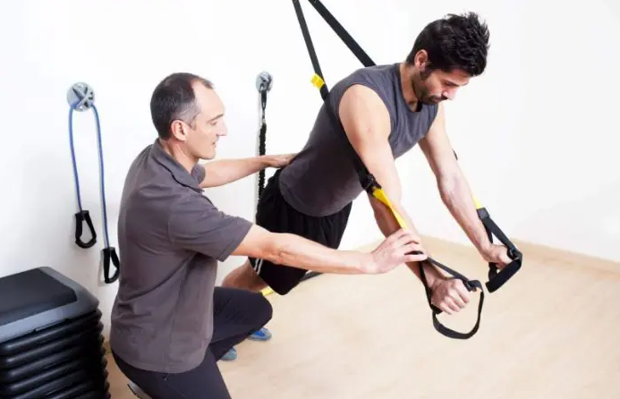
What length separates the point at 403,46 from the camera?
128 inches

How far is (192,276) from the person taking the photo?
1394mm

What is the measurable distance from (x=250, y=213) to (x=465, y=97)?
1.40m

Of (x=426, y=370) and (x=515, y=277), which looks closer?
(x=426, y=370)

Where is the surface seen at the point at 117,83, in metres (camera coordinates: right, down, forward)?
(-0.67, -0.40, 2.01)

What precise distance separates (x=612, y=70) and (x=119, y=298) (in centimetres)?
244

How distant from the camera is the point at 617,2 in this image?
2.66 metres

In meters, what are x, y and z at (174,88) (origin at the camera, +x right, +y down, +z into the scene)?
(-0.32, -0.26, 1.35)

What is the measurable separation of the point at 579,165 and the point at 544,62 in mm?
544

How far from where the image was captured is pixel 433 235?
345 centimetres

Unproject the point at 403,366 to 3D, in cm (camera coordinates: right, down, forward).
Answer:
(34, 61, 212)

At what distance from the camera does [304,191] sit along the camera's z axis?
1860 mm

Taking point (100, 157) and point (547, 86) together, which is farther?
point (547, 86)

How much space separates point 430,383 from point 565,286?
3.69 feet

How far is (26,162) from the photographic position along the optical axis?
185 cm

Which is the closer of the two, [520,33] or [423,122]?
[423,122]

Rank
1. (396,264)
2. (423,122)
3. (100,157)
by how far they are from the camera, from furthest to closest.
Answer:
(100,157) > (423,122) > (396,264)

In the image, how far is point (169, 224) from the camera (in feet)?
4.20

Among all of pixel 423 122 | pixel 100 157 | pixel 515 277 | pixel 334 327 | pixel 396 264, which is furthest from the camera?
pixel 515 277

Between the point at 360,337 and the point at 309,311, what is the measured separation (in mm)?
298

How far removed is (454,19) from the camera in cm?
145

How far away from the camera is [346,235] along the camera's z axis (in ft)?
10.4

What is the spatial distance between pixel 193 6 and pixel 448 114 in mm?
1653
